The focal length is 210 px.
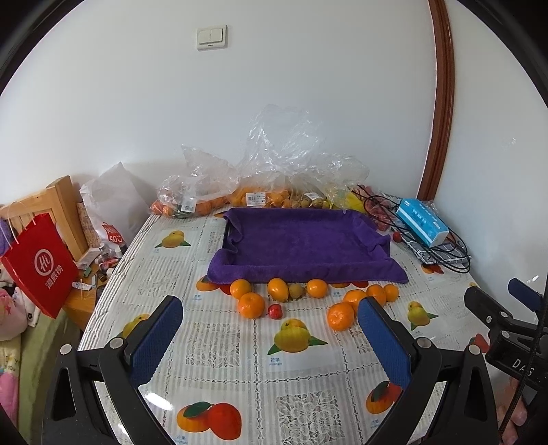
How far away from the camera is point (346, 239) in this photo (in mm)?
480

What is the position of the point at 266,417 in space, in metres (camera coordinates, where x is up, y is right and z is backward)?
(-0.217, -0.005, -0.185)

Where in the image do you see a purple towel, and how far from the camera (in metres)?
(301, 240), 0.472 metres

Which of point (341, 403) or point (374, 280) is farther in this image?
point (374, 280)

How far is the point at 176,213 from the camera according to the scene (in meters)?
0.513

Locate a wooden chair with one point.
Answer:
(62, 205)

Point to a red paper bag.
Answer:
(38, 264)

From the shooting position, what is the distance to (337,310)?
0.287 meters

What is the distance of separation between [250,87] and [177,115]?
232 millimetres

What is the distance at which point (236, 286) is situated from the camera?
1.084ft

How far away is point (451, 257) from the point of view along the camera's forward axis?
0.415 m

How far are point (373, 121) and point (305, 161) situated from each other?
14.54 inches

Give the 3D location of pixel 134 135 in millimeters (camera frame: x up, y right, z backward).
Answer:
(330, -441, -523)

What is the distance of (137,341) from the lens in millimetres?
64

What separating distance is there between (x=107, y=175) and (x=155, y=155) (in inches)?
6.95

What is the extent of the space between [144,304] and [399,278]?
493 mm

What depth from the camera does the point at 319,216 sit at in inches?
20.92

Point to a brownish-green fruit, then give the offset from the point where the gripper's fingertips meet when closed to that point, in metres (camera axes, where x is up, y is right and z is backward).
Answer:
(296, 291), offset (-0.055, 0.044, -0.208)

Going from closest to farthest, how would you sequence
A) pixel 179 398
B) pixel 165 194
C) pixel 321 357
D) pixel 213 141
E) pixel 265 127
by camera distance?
pixel 179 398, pixel 321 357, pixel 265 127, pixel 165 194, pixel 213 141

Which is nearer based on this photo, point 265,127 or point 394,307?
point 394,307

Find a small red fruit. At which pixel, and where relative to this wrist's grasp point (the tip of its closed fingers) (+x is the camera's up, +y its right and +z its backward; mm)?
(275, 310), offset (-75, 7, -172)

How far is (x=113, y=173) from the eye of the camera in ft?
1.559
